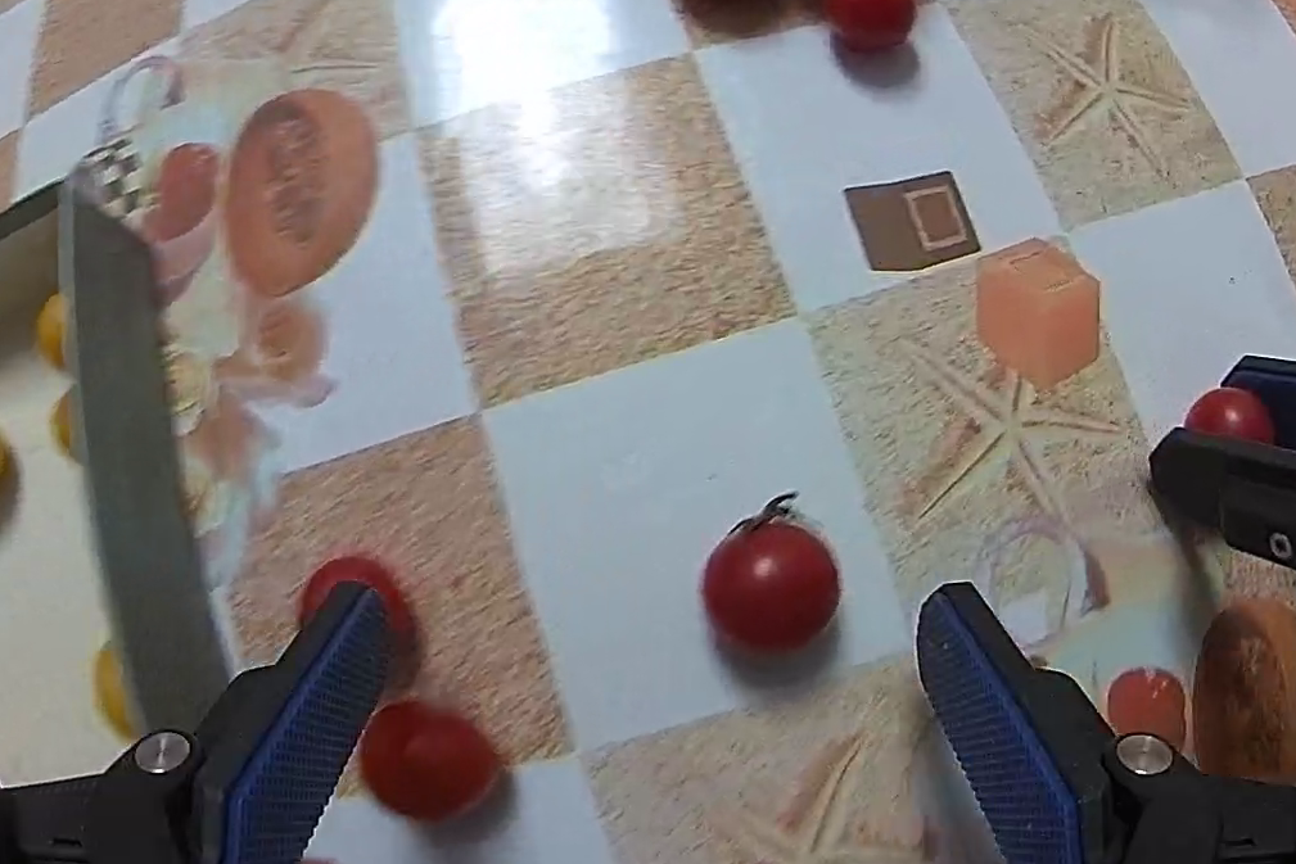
1. The stalked red tomato — how wide is it in reality?
2.3 centimeters
2. Distance, the grey-rimmed box at pixel (130, 426) to the stalked red tomato at pixel (770, 587)?
12.2 centimeters
3. Tell me the distance between the camera and the grey-rimmed box.
13.0 centimeters
